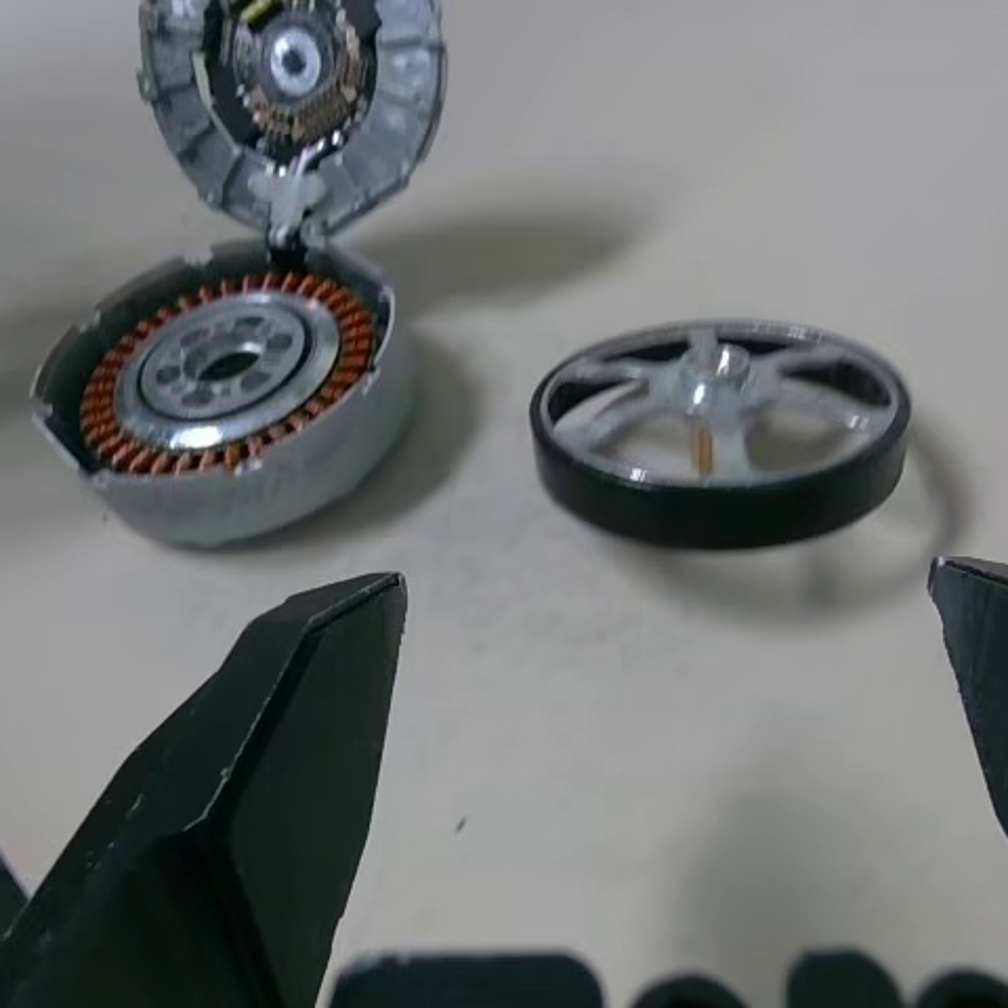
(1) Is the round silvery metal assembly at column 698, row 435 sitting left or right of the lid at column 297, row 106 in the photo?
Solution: right
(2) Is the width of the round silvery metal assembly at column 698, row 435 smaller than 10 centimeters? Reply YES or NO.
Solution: YES
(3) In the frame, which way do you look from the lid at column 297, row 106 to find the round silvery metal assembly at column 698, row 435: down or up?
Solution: down
